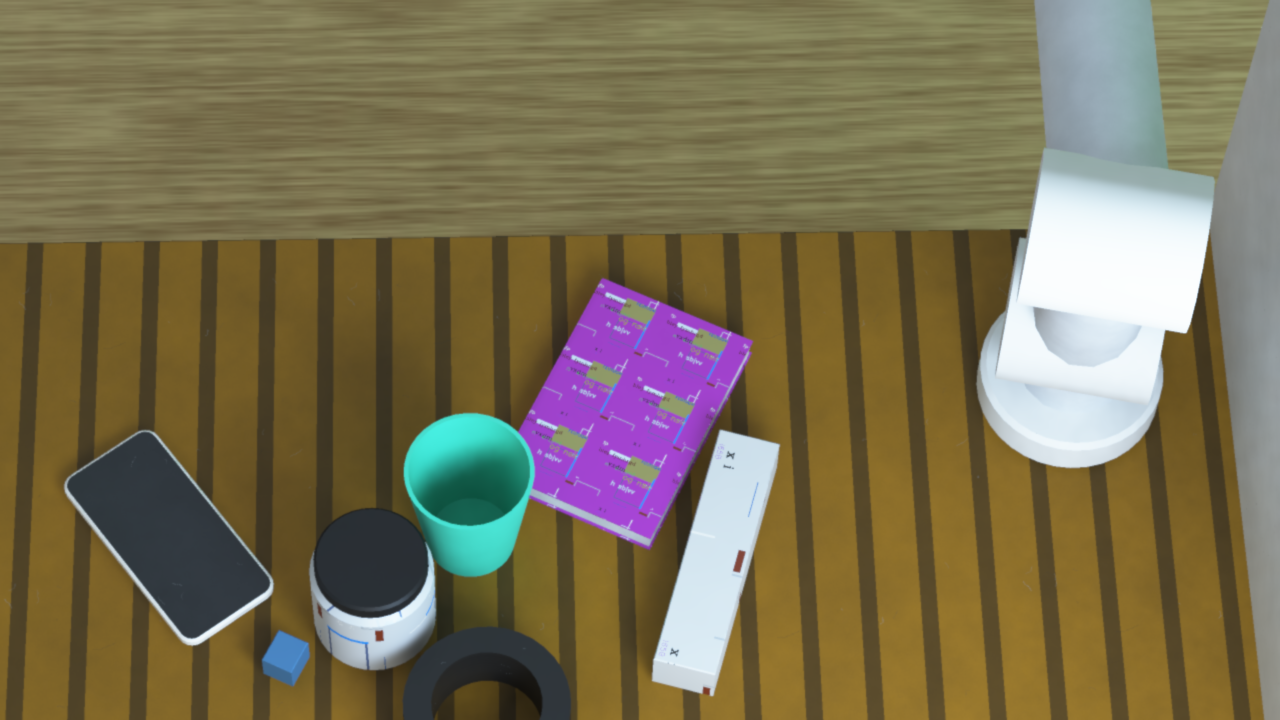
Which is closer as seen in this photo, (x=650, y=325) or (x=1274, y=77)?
(x=1274, y=77)

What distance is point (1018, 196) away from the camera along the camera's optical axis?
3.881m

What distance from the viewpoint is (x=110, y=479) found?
2915mm

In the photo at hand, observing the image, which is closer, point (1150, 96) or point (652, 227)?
point (1150, 96)

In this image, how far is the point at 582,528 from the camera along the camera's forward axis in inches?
114.76

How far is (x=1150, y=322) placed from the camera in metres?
2.591

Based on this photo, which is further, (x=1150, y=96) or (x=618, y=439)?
(x=618, y=439)

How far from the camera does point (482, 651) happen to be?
2.815 meters

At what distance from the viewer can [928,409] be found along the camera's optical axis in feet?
9.735

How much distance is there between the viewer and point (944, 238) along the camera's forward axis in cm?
303.6

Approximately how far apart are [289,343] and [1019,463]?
535mm

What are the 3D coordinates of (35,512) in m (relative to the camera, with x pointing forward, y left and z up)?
(2.910, 0.428, -0.108)

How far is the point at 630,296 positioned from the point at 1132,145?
1.651ft

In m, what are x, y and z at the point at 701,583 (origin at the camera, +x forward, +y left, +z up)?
(2.855, -0.043, -0.155)

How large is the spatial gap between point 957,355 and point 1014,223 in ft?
2.935

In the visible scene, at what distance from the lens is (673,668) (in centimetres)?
283.2

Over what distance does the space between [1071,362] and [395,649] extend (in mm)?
507
